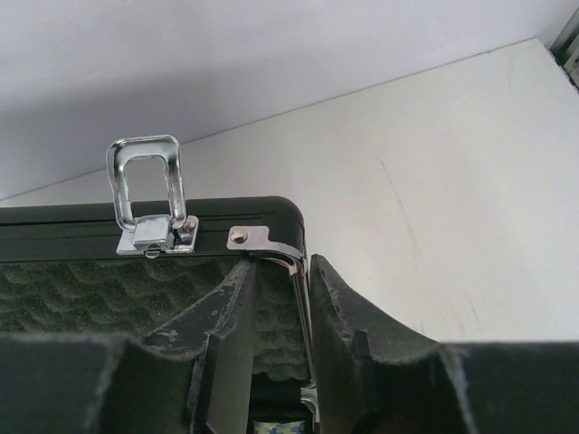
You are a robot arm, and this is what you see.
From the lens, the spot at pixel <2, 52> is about 27.5 cm away.
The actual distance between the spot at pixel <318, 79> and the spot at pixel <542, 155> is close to 23.5 cm.
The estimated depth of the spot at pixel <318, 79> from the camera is 39.6 cm.
